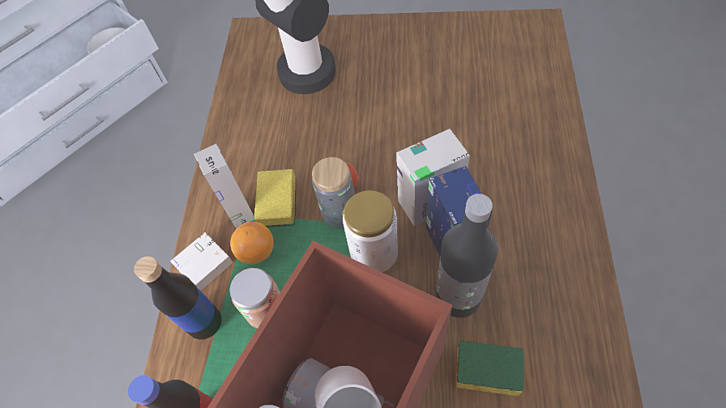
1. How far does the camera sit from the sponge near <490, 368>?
~78.0 centimeters
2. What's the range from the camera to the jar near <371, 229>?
~78.6 centimeters
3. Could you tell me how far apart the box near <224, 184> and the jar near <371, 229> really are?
~26.2 centimeters
